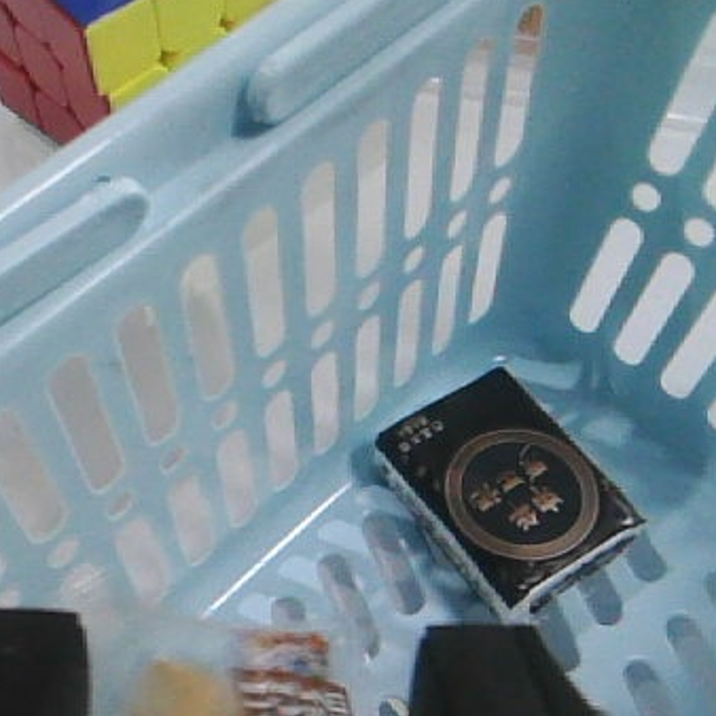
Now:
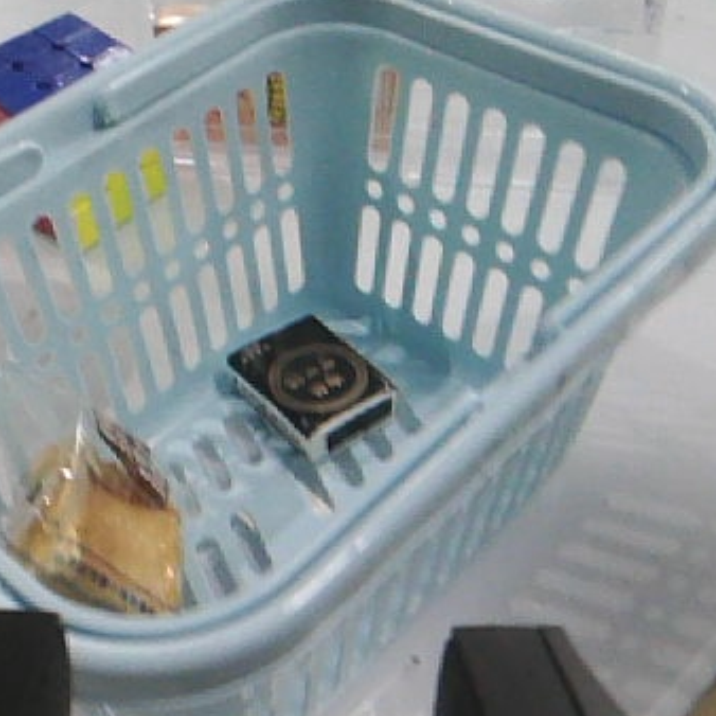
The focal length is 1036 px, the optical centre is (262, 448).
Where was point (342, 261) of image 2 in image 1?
[557, 281]
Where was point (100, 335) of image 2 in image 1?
[205, 447]
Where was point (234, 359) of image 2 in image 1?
[387, 440]
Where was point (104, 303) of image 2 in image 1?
[218, 404]
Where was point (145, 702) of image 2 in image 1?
out of view
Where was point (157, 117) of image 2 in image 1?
[348, 110]
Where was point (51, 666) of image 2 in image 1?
on the gripper
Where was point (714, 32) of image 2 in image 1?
out of view
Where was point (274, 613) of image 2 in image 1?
out of view
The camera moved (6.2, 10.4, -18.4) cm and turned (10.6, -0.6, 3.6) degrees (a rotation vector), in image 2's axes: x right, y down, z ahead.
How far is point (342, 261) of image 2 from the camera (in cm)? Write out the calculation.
Same point in image 1: (557, 281)
Lens distortion: small
With the camera's turn undone = (557, 281) rotated by (-10.6, 0.6, -3.6) degrees = (560, 455)
Shift in x = 560 − 342 = 218 px
Pixels from centre = 560 − 262 = 298 px
Depth = (focal length × move right − pixels from centre × move ahead) ÷ shift = (1036 × 6.2 − 298 × (-18.4)) ÷ 218 = (6423.2 − (-5483.2)) ÷ 218 = 11906.4 ÷ 218 = 54.6 cm
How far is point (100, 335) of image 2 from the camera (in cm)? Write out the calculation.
Same point in image 1: (205, 447)
Lens distortion: small
With the camera's turn undone = (205, 447) rotated by (-10.6, 0.6, -3.6) degrees = (221, 644)
Shift in y = 644 − 335 = 309 px
Pixels from centre = 644 − 448 = 196 px
Depth = (focal length × move down − pixels from centre × move ahead) ÷ shift = (1036 × 10.4 − 196 × (-18.4)) ÷ 309 = (10774.4 − (-3606.4)) ÷ 309 = 14380.8 ÷ 309 = 46.5 cm
